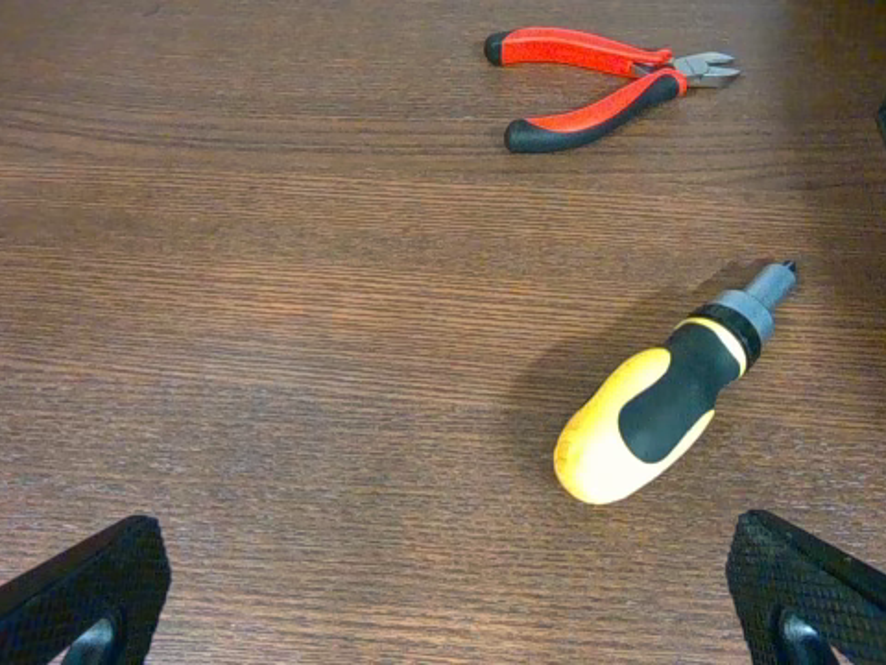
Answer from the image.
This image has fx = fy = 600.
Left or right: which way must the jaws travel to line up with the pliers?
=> Right
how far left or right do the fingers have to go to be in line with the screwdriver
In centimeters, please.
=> 5.3cm right
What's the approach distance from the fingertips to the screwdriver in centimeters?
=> 6.6cm
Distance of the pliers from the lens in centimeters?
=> 25.2cm
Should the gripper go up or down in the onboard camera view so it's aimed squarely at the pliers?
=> Up
